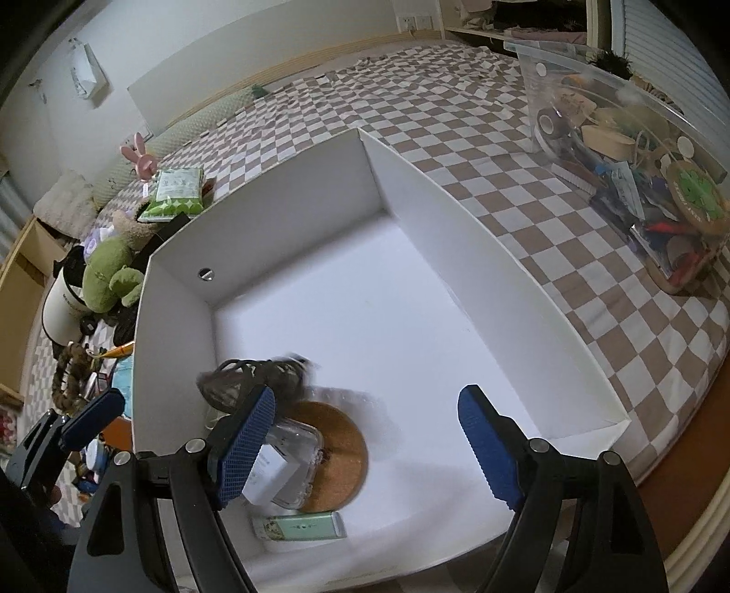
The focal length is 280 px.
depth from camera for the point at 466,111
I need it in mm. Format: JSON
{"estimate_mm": 432}
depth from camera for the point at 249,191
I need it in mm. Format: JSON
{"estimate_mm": 239}
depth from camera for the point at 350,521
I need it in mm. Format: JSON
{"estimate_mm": 177}
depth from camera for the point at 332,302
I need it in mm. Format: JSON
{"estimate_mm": 278}
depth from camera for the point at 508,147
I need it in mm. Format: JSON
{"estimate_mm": 356}
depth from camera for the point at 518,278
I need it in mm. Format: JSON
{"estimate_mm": 120}
